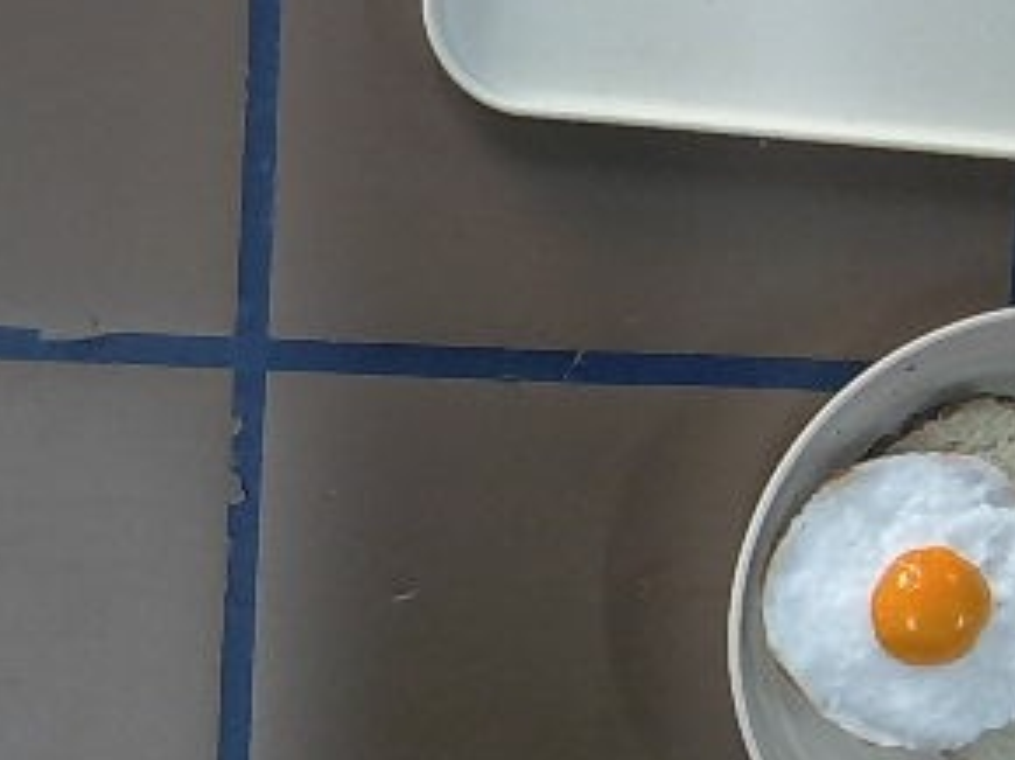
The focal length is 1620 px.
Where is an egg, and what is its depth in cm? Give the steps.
Pixel: (911, 593)
Edges: (913, 457), (913, 747)
Span in pixels = 747 − 457 = 290 px
Actual span ≈ 8.8 cm
Depth = focal length × actual span / span in pixels = 1620 × 8.8 / 290 = 49.2 cm
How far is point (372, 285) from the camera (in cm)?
50.0
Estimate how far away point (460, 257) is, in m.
0.500
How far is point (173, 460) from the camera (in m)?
0.502
